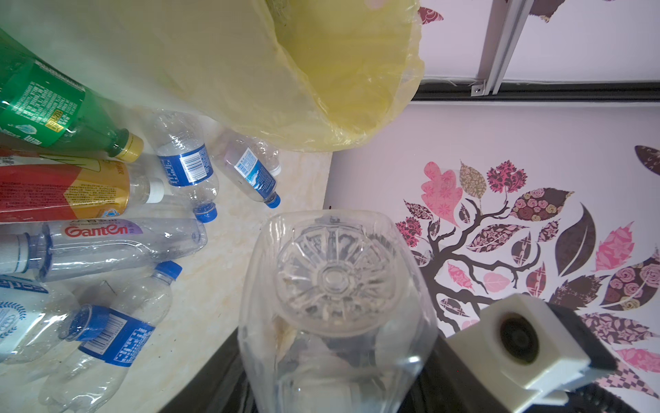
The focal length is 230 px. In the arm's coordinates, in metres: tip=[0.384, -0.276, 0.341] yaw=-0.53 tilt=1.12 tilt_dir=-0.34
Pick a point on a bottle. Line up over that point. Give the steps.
Bottle: at (76, 192)
Where the gripper would land: (60, 215)
Offset right in the picture: about 0.012 m
Offset up in the picture: about 0.017 m
Picture right, in the arm's axes = (cos(yaw), sin(yaw)) = (cos(-0.53), sin(-0.53)) = (0.863, -0.506)
Picture up, in the arm's axes = (-sin(yaw), cos(yaw)) = (0.506, 0.863)
Move = offset right * picture right + offset up * picture up = 0.012 * (0.863, -0.506) + 0.017 * (0.506, 0.863) = (0.019, 0.009) m
Target = tip + move = (0.384, -0.276) + (0.019, 0.009) = (0.403, -0.267) m
Length of the move = sqrt(0.019^2 + 0.009^2) = 0.021 m
Lined up before the move (within 0.02 m)? 0.021 >= 0.02, so no
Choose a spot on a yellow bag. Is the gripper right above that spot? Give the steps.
Yellow bag: at (225, 62)
Where the gripper would land: (60, 215)
Offset right in the picture: about -0.005 m, after correcting for the viewing angle (in raw pixels, the point is right of the landing spot)
Offset up in the picture: about 0.093 m
Picture right, in the arm's axes = (cos(yaw), sin(yaw)) = (cos(-0.53), sin(-0.53)) = (0.863, -0.506)
Picture up, in the arm's axes = (-sin(yaw), cos(yaw)) = (0.506, 0.863)
Move = offset right * picture right + offset up * picture up = -0.005 * (0.863, -0.506) + 0.093 * (0.506, 0.863) = (0.043, 0.083) m
Target = tip + move = (0.384, -0.276) + (0.043, 0.083) = (0.427, -0.193) m
Length of the move = sqrt(0.043^2 + 0.083^2) = 0.093 m
Lined up (within 0.02 m)? 0.093 >= 0.02, so no
